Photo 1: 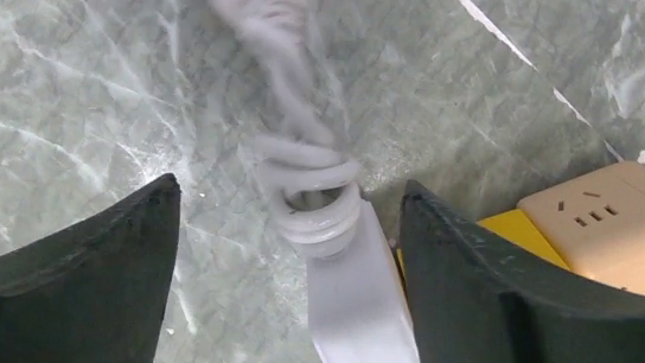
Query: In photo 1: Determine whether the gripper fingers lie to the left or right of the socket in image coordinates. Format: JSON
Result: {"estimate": "left"}
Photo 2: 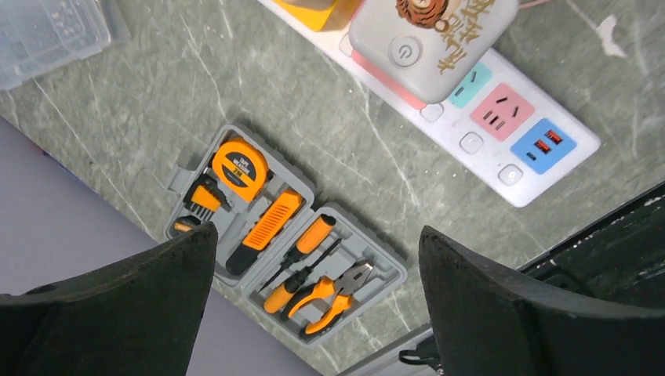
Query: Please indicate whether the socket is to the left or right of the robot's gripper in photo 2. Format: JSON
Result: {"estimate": "right"}
